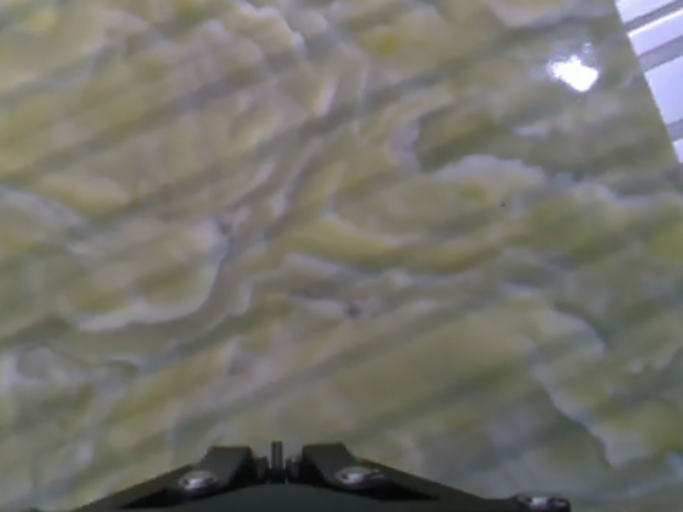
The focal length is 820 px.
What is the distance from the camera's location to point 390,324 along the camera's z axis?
0.442 m

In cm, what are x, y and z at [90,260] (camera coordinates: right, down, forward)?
(-13.3, 0.2, 43.2)

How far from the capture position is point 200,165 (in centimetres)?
43.1

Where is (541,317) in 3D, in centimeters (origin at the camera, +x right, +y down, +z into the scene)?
(10.5, 3.2, 44.5)

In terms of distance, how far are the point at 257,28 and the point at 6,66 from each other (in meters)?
0.133

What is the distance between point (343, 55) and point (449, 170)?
82 mm

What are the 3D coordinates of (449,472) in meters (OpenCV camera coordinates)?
(0.057, 0.115, 0.450)

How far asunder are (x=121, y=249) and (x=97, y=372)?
0.220 ft

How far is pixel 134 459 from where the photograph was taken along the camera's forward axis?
1.450ft

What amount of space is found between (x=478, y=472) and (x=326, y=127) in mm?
201

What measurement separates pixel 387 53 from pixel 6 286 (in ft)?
0.773

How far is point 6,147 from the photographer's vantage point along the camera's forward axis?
16.75 inches

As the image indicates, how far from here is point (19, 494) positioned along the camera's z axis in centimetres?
44.1

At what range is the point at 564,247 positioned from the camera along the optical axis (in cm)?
44.2

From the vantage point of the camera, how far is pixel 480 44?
0.432 m

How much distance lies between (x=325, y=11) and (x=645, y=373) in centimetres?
25.4

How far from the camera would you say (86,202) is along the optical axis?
16.92 inches

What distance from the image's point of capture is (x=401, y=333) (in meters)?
0.443
